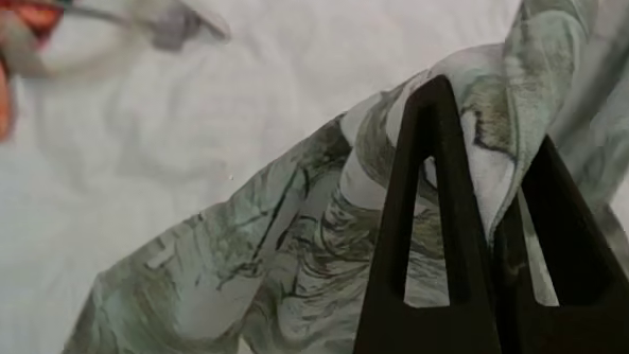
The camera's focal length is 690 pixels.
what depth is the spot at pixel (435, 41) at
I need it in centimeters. 74.8 cm
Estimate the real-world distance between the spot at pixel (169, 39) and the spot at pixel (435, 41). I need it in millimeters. 288 mm
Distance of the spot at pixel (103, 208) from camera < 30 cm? no
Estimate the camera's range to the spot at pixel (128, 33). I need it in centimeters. 74.8 cm
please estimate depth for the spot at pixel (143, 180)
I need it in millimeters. 650 mm
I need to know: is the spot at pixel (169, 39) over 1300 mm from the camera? no
